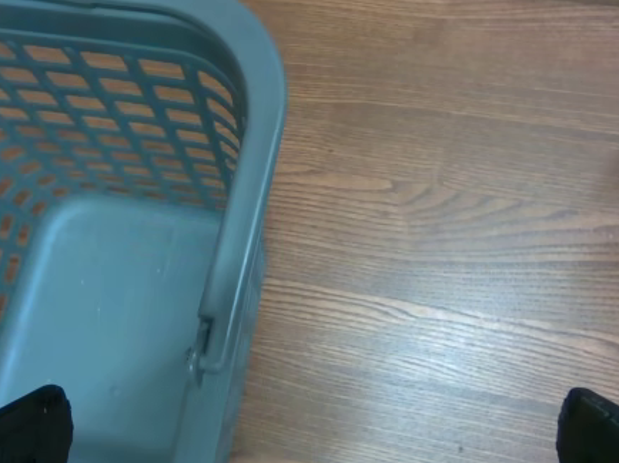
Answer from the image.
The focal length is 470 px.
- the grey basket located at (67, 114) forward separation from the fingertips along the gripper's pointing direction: 25 cm
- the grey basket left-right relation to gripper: left
